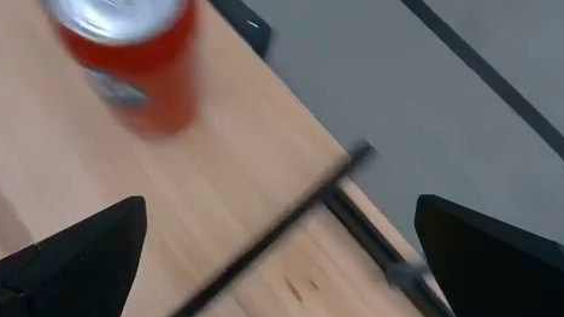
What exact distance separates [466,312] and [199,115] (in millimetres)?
218

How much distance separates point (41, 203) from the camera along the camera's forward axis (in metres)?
0.242

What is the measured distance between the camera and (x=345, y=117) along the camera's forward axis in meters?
1.420

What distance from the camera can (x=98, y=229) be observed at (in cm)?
7.8

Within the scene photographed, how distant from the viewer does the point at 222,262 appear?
254mm

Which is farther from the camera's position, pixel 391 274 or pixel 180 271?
pixel 391 274

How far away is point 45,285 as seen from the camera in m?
0.059

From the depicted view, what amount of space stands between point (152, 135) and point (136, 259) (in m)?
0.174

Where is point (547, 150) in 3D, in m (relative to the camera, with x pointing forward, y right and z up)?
(1.533, 0.985, 0.034)

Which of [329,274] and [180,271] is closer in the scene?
[180,271]

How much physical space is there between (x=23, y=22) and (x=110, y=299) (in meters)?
0.273

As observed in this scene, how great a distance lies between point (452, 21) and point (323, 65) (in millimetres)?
590

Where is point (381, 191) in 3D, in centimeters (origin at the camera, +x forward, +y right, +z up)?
(137.5, 33.6, -11.0)

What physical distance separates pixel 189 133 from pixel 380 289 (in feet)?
0.882

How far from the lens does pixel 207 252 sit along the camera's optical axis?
254mm

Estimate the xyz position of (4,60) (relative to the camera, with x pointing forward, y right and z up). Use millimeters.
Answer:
(258, -197, 69)

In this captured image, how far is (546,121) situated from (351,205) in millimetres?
1493

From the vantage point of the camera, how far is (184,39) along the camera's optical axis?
170 mm

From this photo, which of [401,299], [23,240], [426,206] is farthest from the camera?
[401,299]

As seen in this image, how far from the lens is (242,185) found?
268mm

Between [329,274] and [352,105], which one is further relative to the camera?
[352,105]

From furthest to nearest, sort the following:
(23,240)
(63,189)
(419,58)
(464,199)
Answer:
(419,58) > (464,199) > (23,240) > (63,189)

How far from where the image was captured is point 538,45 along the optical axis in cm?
165.1
